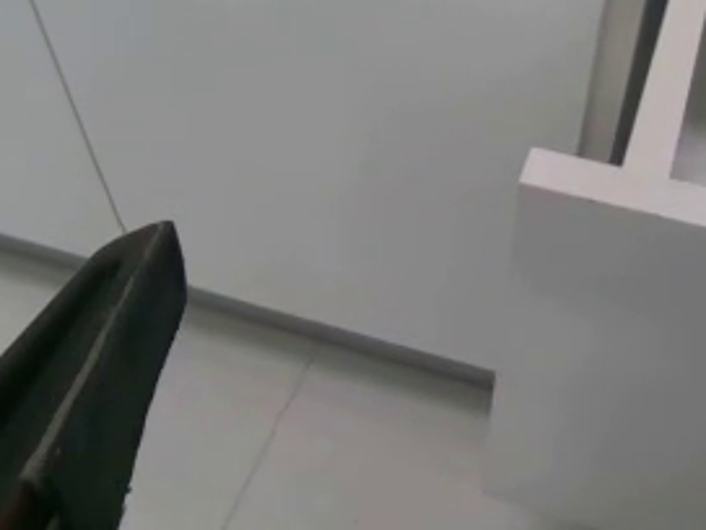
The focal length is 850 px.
Which one is closer to the lens, pixel <281, 71> or pixel <411, 268>, in this image? -> It's pixel <281, 71>.
how about pixel <50, 424>, is it farther than 20 centimeters from the camera -> nope
Pixel <652, 326> — depth? -> I'd estimate 27.8 centimeters.
Estimate how far pixel <411, 268> lies from pixel <281, 71> in the physical scene. -> Roughly 17.6 centimeters.
between pixel <175, 463> and pixel <310, 245> which is further from camera -> I'd go with pixel <175, 463>.
